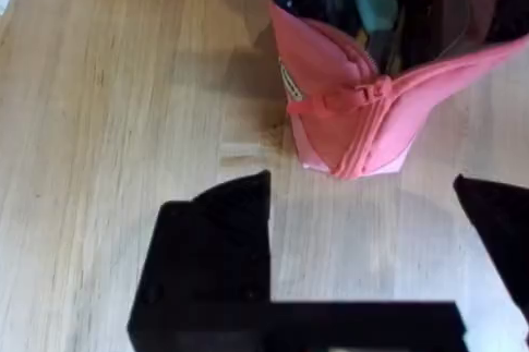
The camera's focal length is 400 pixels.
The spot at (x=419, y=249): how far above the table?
About 0.0 cm
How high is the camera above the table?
About 29.9 cm
